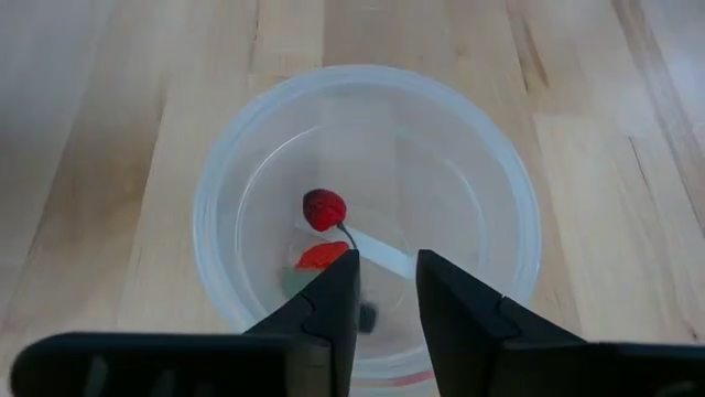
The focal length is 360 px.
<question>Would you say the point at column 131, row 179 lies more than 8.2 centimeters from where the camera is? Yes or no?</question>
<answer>Yes</answer>
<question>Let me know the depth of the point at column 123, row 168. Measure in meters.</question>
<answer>The point at column 123, row 168 sits about 0.194 meters away.</answer>
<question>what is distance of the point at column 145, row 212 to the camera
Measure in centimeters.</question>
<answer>I'd say 18.7 centimeters.</answer>
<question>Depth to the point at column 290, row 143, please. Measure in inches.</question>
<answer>5.6 inches.</answer>
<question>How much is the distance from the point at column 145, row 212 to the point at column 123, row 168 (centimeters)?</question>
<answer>The distance is about 3.0 centimeters.</answer>
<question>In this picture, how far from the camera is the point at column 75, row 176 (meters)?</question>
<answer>Roughly 0.190 meters.</answer>
